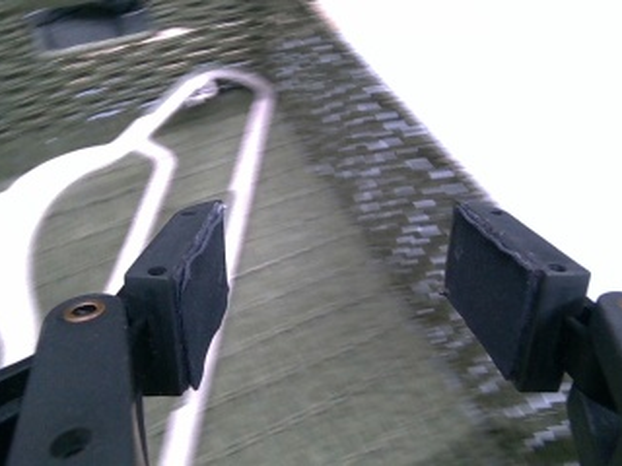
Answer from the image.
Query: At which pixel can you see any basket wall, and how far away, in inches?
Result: (366, 166), 10.6 inches
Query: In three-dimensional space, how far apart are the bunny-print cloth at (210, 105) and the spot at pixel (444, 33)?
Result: I can't tell, because I don't see any bunny-print cloth.
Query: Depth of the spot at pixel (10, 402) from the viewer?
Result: 2.6 inches
